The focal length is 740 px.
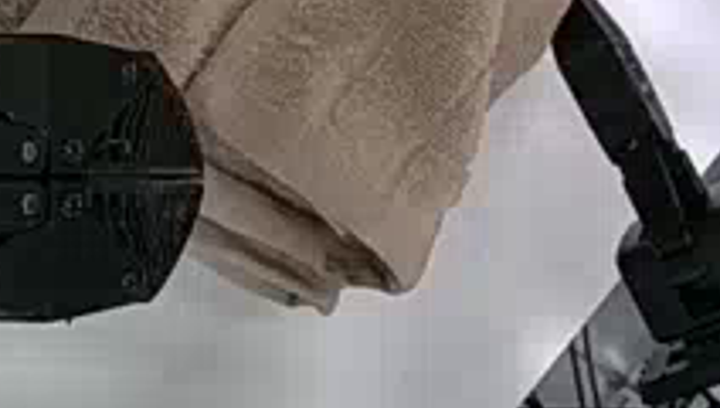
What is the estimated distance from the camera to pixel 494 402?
712mm

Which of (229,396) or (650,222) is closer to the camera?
(650,222)

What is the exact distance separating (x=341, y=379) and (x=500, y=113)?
191 millimetres

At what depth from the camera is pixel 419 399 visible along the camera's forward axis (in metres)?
0.568

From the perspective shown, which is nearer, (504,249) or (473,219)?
(473,219)

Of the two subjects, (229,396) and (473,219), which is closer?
(229,396)

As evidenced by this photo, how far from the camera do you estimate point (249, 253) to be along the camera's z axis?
28.1cm

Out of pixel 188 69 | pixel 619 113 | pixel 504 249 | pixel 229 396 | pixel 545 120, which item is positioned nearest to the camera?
pixel 188 69

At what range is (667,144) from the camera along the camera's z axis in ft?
1.044

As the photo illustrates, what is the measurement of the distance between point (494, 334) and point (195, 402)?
0.974 ft

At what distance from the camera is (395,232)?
0.846 ft

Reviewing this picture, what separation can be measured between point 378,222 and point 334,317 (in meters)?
0.171

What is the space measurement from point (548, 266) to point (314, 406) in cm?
24.1

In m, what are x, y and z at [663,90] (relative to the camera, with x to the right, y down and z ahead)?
(0.237, -0.089, 0.547)

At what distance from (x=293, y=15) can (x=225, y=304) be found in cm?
16.1

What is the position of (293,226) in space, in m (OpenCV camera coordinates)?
(-0.023, 0.008, 0.279)

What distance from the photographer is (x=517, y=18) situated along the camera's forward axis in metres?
0.288

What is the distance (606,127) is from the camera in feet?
1.055

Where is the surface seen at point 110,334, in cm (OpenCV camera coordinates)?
(-9.7, 5.1, 30.4)

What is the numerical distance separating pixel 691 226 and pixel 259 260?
0.182 metres

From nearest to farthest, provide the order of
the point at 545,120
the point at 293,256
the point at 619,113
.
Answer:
the point at 293,256 < the point at 619,113 < the point at 545,120

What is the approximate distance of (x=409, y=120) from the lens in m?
0.244

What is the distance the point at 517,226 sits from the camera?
50.6 centimetres
